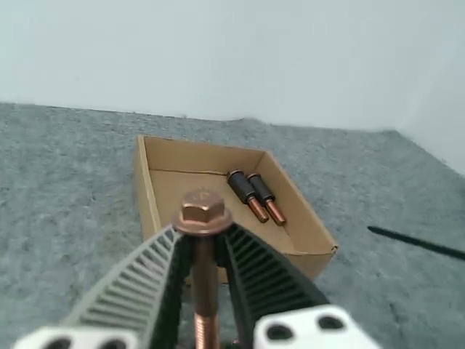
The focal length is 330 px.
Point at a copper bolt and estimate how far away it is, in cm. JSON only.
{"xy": [260, 214], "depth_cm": 38.4}
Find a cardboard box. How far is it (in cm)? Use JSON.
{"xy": [171, 167], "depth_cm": 41.5}
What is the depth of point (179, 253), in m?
0.112
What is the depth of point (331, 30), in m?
0.578
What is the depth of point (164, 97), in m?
0.555
